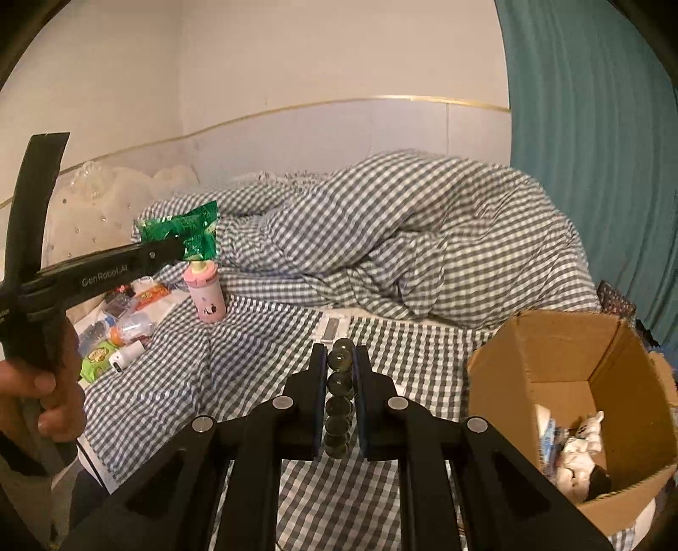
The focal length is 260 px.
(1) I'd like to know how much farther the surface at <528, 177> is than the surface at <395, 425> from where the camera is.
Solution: ~41.1 cm
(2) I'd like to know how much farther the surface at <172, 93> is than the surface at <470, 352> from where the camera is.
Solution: ~77.2 cm
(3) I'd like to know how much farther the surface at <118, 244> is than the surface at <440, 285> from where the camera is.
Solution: ~60.5 cm
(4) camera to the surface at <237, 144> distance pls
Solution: ~138.2 cm
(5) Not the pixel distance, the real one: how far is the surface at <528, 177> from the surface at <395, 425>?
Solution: ~68.1 cm
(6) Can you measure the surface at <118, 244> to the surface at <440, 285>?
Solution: ~155.2 cm
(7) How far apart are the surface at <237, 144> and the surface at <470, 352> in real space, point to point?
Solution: ~163.7 cm
